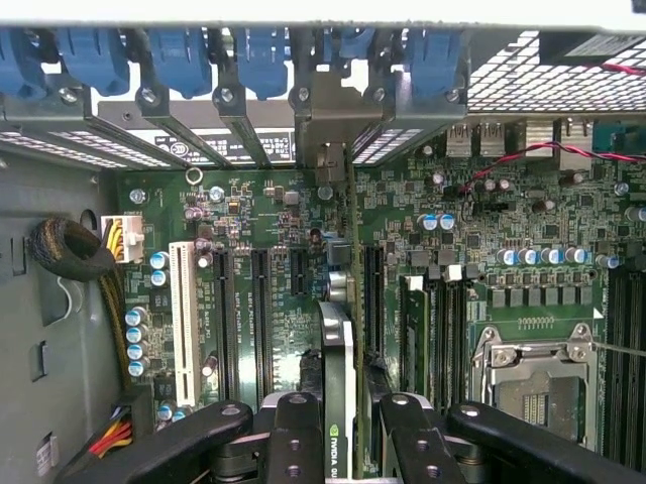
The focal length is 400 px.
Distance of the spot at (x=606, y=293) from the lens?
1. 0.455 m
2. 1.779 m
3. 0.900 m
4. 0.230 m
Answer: 4.
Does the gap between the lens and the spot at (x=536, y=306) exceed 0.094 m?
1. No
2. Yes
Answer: 2.
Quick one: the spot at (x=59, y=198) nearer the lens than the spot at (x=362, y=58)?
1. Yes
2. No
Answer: 2.
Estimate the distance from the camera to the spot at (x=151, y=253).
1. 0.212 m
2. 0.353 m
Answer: 1.
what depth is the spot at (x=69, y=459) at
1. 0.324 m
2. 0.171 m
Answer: 2.
